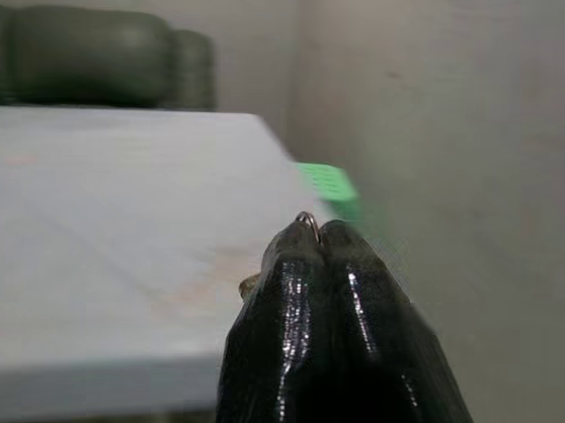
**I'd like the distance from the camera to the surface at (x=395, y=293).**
6.8 centimeters

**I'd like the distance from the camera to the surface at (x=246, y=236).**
40.8 centimeters

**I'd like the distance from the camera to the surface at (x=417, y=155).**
86.2 centimeters

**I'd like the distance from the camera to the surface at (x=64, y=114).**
92.8 centimeters

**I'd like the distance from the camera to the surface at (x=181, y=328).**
27.8 centimeters

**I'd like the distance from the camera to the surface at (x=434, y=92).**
82.0 centimeters

